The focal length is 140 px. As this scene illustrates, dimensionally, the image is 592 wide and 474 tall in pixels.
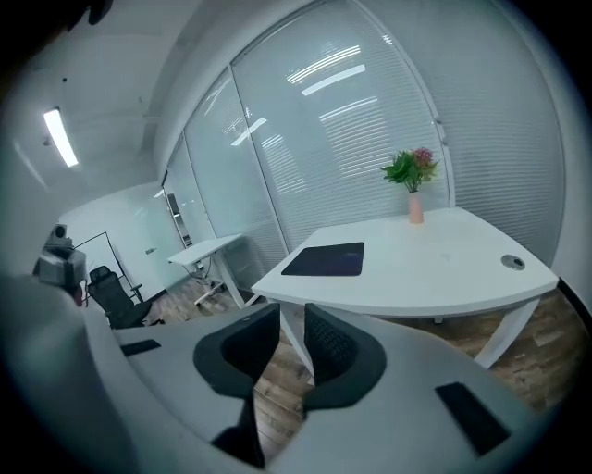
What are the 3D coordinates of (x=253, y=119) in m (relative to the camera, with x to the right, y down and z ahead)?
(-0.326, -0.879, 0.878)

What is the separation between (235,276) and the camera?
187.7 centimetres

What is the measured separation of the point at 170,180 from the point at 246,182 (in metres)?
2.302

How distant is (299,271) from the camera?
45.9cm

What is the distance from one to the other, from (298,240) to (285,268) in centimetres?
59.6

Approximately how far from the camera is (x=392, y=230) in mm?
515

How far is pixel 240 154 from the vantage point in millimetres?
1063

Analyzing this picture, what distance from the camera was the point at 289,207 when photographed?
102.4cm

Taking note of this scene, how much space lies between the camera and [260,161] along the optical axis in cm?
99.4

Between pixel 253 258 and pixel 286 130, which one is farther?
pixel 253 258

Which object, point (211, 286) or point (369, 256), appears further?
point (211, 286)

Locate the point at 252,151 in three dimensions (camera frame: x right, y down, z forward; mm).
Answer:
(-342, -653, 987)

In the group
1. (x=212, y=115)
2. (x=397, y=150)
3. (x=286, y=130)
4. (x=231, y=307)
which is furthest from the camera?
(x=231, y=307)

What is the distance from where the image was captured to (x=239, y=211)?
1.322 metres

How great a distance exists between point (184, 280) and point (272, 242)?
322.8 cm

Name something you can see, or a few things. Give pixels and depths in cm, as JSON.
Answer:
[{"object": "potted plant", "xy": [412, 186], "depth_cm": 46.1}, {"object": "desk leg", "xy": [294, 336], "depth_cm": 50.2}]

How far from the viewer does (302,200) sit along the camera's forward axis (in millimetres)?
949

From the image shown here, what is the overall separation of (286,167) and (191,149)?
4.937ft
